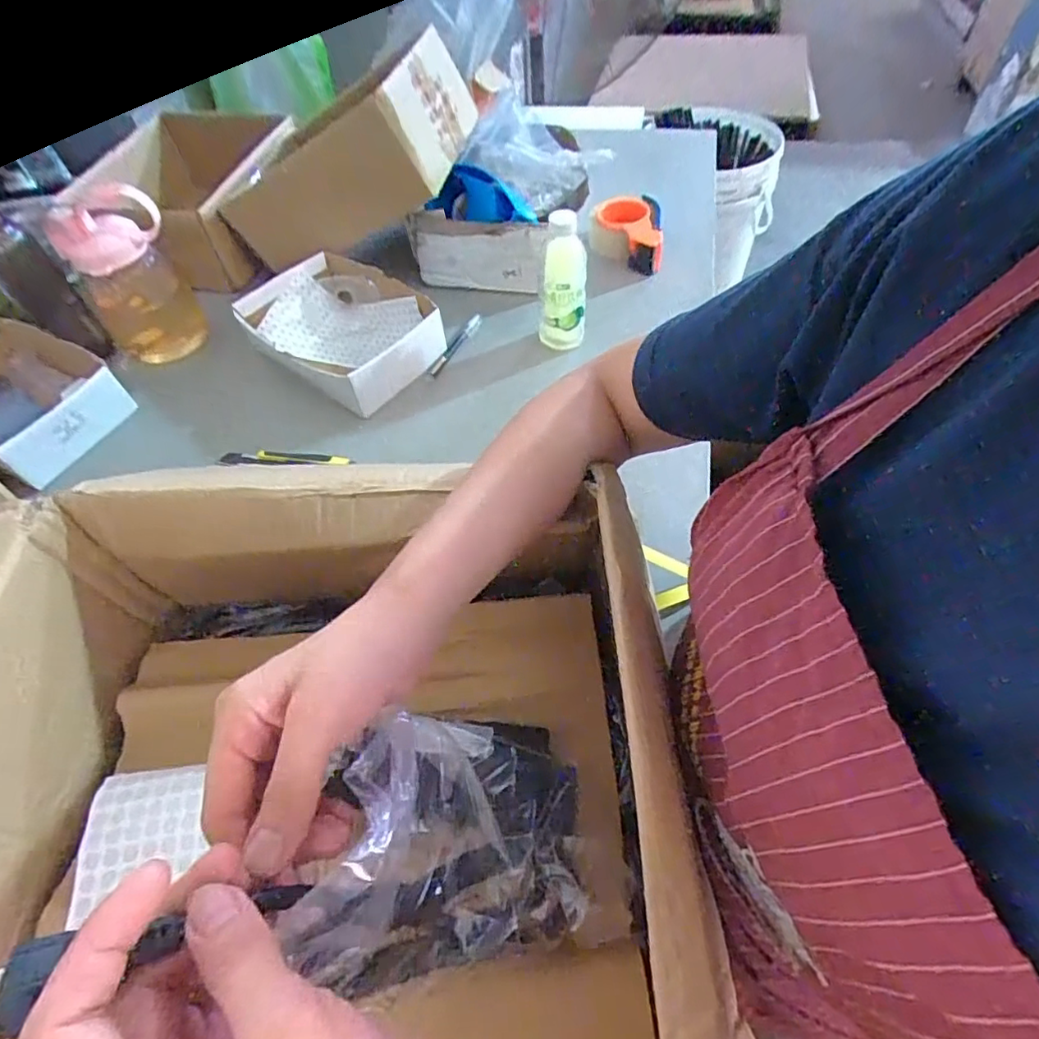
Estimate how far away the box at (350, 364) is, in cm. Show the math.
Opposite edges: (276, 275), (423, 375)
Real span: about 23.8 cm
Span in the image = sqrt((423 - 276)^2 + (375 - 275)^2) = 178 px
Focal length: about 580 px
Distance from the camera = focal length * real span / span in the image = 580 * 23.8 / 178 = 77.6 cm
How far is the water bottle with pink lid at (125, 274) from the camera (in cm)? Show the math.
Opposite edges: (86, 191), (172, 362)
Real span: about 24.9 cm
Span in the image = sqrt((172 - 86)^2 + (362 - 191)^2) = 191 px
Distance from the camera = focal length * real span / span in the image = 580 * 24.9 / 191 = 75.6 cm
